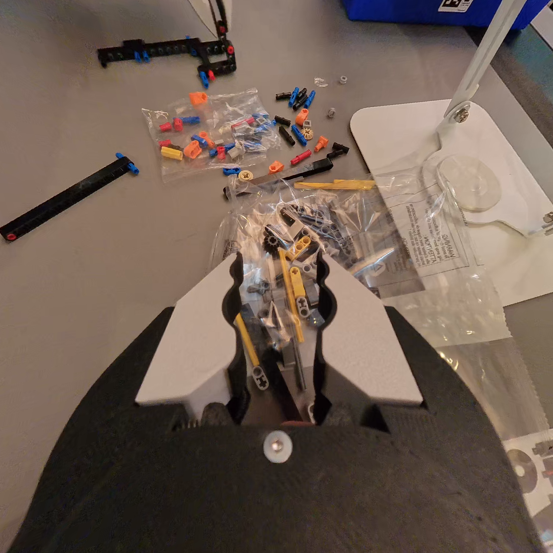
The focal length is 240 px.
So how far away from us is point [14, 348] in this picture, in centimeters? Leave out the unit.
15.7
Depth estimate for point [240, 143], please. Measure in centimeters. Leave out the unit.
22.4
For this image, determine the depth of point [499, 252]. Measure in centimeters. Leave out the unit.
20.9
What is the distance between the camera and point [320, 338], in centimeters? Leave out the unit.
7.9
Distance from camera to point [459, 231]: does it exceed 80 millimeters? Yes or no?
yes
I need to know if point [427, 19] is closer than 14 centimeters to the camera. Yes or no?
no
